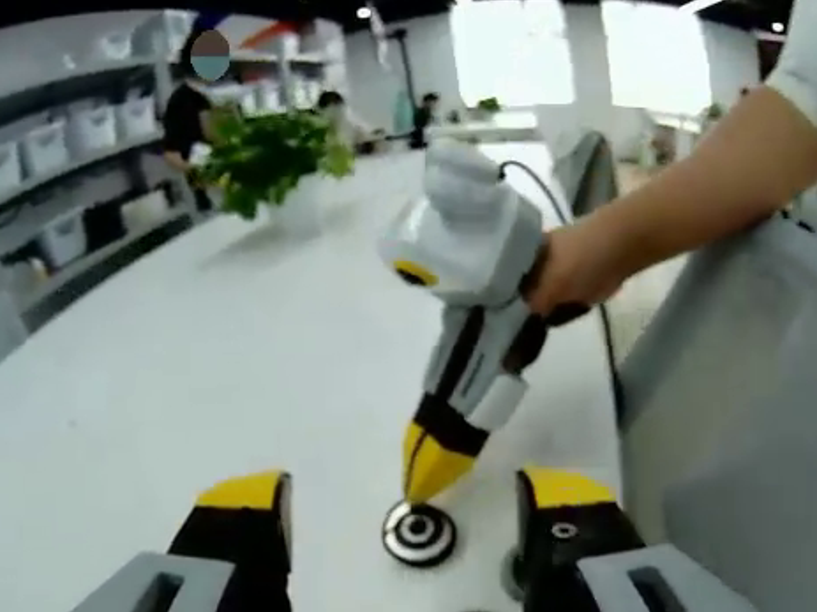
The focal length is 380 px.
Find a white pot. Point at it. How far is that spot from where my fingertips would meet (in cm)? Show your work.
Where the fingertips would meet: at (405, 476), depth ≈ 11.6 cm
White pot: at (295, 217), depth ≈ 82.1 cm
Ahead = object depth - fingertip depth = 82.1 - 11.6 = 70.5 cm
Right of the fingertips ≈ -22.8 cm
Down from the fingertips ≈ -24.7 cm
Total distance = sqrt(ahead^2 + right^2 + down^2) = sqrt(70.5^2 + (-22.8)^2 + (-24.7)^2) = 78.1 cm
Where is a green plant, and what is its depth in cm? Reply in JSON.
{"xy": [263, 156], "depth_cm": 70.8}
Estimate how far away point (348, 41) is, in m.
4.31
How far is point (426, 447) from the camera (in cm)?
20.2
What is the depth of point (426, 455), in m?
0.20
